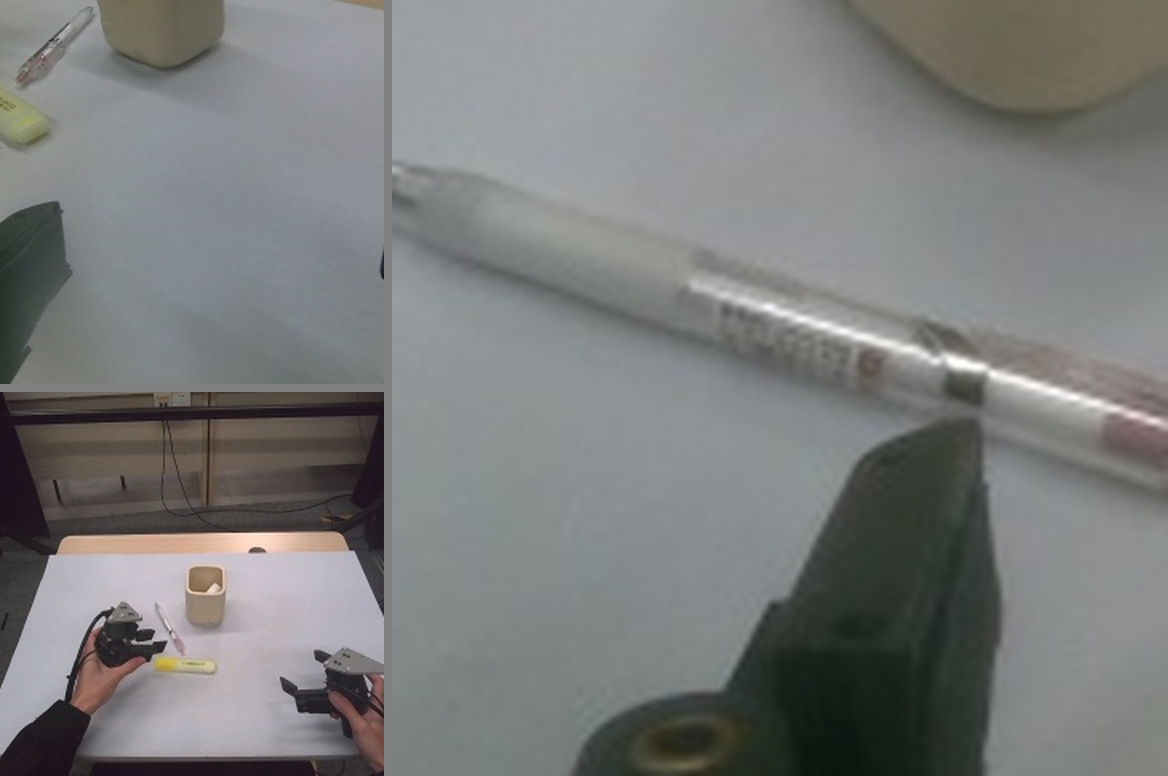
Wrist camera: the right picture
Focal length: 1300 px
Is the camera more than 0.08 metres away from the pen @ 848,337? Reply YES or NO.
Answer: YES.
